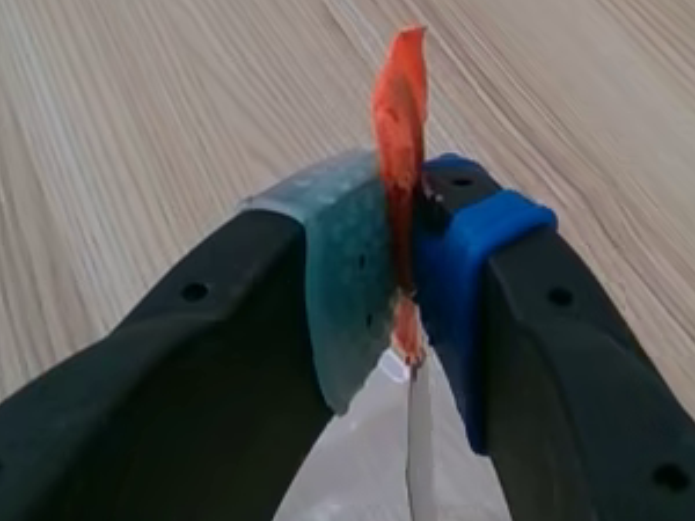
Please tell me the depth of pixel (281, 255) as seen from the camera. Approximately 100mm.
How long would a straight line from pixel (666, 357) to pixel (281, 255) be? Approximately 249mm.
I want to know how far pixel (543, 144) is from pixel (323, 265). Approximately 281mm.
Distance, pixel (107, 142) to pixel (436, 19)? Approximately 155mm.
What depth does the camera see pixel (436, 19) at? Approximately 417mm.
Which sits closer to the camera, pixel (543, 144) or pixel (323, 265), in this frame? Pixel (323, 265).
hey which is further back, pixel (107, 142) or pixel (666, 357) Pixel (107, 142).
